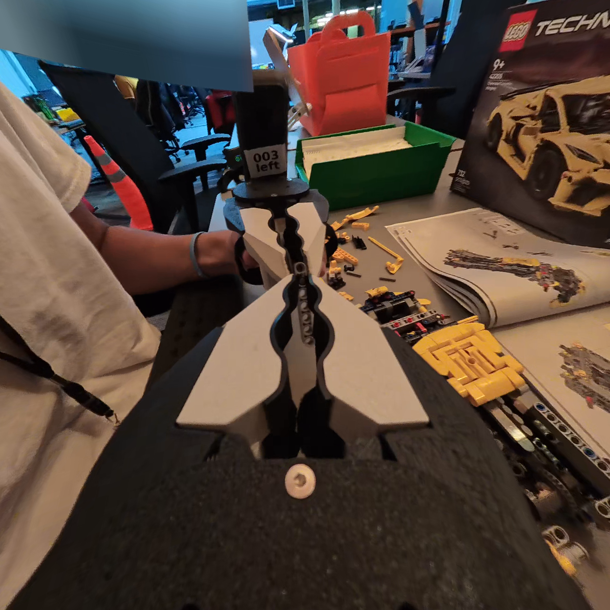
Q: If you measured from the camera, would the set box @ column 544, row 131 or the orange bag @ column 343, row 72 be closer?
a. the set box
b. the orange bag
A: a.
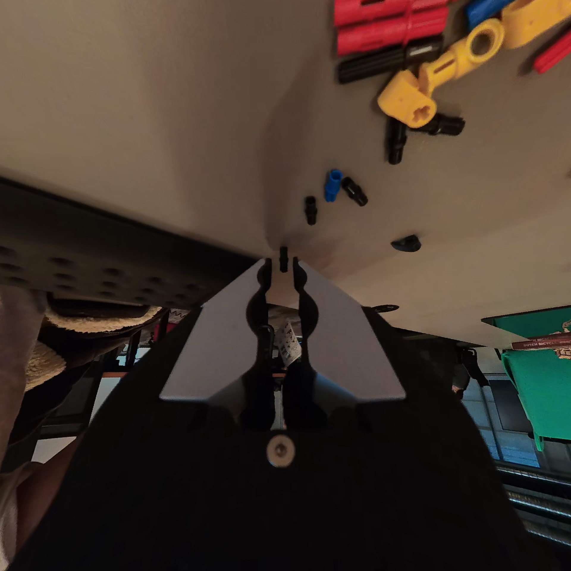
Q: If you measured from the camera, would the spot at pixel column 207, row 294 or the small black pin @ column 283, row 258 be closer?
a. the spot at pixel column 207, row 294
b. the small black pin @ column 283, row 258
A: b.
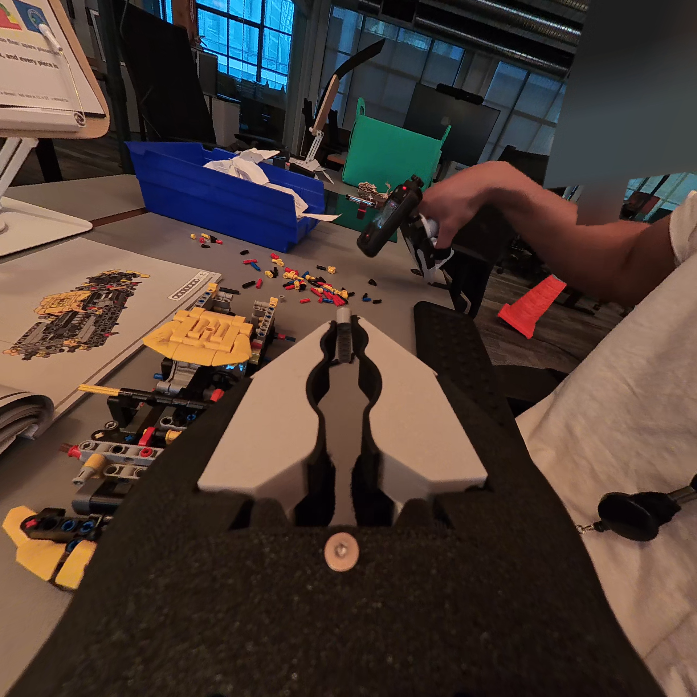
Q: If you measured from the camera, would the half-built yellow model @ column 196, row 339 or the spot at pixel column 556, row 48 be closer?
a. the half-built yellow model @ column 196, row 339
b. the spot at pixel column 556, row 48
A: a.
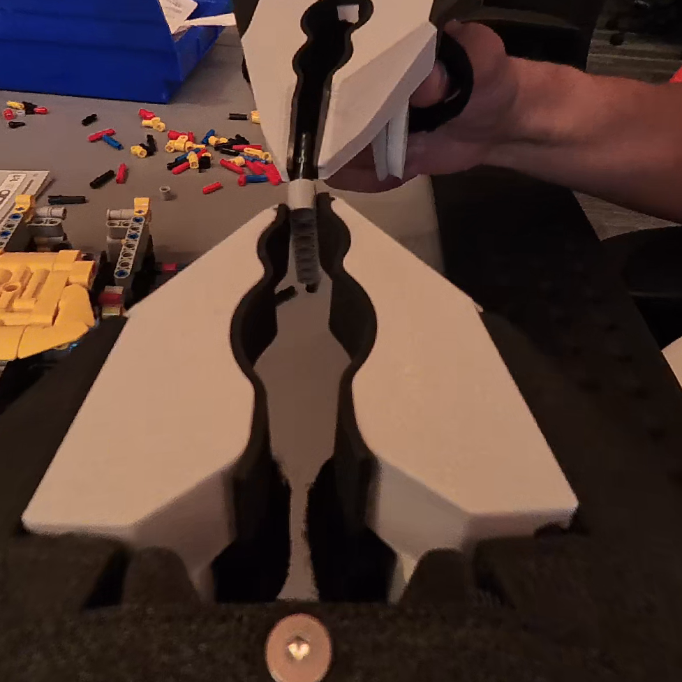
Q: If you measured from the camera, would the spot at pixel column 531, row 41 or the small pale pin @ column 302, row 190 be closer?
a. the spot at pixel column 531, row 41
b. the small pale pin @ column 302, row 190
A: b.
